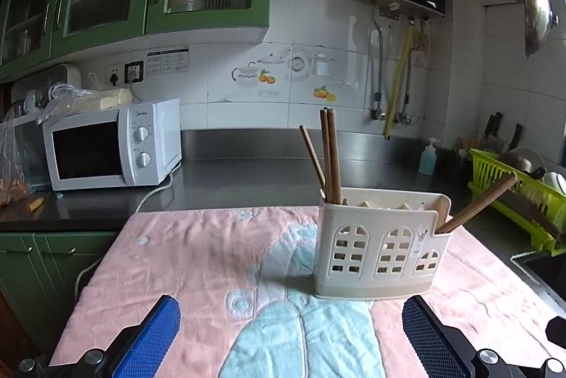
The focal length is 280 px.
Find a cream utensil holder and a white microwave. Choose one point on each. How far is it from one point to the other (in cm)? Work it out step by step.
Cream utensil holder: at (380, 244), depth: about 33.5 cm
White microwave: at (109, 149), depth: about 66.7 cm
Offset across the image: about 68.8 cm
Depth offset = 66.7 - 33.5 = 33.2 cm
Total distance = sqrt(offset across the image^2 + depth offset^2) = sqrt(68.8^2 + 33.2^2) = 76.4 cm
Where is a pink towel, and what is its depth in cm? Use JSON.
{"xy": [199, 288], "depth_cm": 37.6}
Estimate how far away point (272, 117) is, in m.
1.07
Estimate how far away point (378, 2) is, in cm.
82.6
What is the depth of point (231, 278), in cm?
40.5
